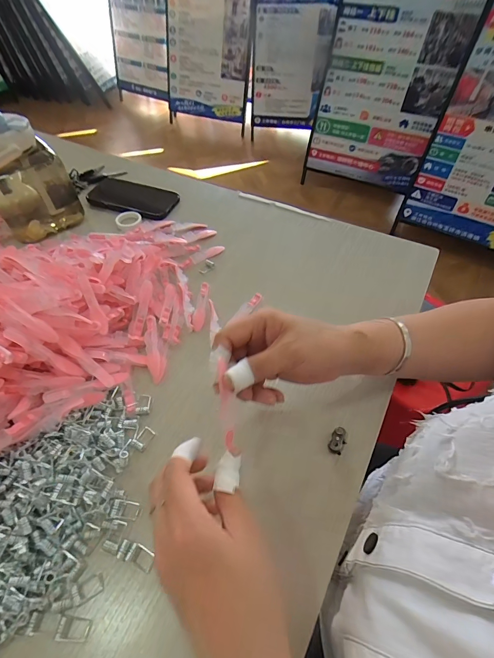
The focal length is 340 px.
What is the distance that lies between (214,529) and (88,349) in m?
0.246

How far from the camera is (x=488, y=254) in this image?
1431 millimetres

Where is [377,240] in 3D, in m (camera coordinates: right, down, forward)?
(0.204, -0.138, 0.532)

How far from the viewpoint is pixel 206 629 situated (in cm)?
18.4

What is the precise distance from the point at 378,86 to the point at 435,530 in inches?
73.05

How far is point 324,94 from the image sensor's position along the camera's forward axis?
173.2 centimetres

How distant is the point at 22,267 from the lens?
0.388 meters

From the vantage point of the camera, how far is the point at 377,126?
1.592 meters

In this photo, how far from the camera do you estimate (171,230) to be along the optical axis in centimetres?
53.1

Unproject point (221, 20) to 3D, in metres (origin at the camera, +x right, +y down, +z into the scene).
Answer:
(-0.168, -2.005, 2.210)

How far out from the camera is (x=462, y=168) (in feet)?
4.419

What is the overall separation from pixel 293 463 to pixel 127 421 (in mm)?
171

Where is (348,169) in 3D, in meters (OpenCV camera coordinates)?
(0.515, -0.812, 1.728)

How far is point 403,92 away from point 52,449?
6.166 ft

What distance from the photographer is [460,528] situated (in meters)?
0.193

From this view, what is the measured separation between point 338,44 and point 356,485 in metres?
1.906

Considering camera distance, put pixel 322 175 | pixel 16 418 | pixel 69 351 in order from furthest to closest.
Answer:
pixel 322 175
pixel 69 351
pixel 16 418

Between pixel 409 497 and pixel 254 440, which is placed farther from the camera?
pixel 254 440

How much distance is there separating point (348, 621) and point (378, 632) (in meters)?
0.045

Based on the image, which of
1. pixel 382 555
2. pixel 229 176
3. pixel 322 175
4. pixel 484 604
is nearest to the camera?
pixel 484 604

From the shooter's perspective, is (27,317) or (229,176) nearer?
(27,317)

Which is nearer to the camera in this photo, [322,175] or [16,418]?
[16,418]

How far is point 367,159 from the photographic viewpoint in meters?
1.676
